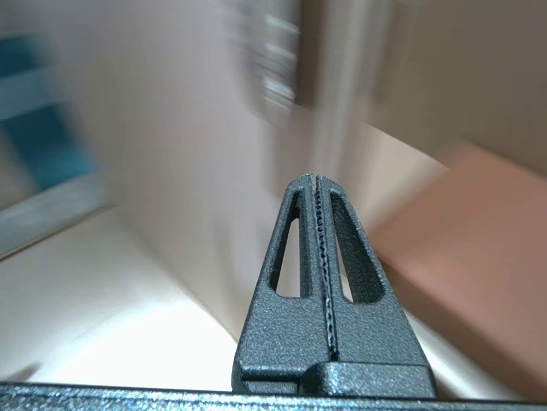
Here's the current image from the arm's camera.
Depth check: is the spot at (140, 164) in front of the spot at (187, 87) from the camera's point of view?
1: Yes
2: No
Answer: 2: No
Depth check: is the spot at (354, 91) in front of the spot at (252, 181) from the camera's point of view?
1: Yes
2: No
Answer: 1: Yes
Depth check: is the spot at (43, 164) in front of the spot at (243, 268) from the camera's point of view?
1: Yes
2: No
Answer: 2: No
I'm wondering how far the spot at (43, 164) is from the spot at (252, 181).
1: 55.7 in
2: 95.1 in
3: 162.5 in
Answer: 1: 55.7 in
